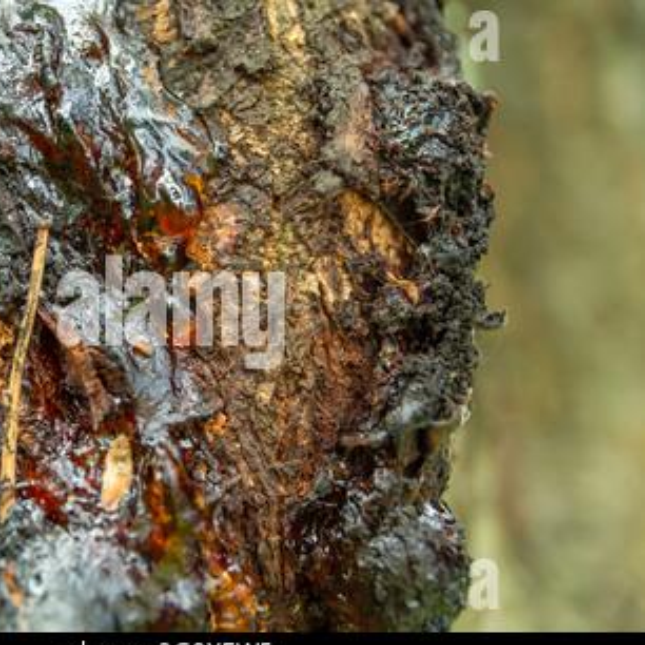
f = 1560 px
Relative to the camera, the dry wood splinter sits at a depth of 33 cm.
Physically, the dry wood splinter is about 6 cm in length.
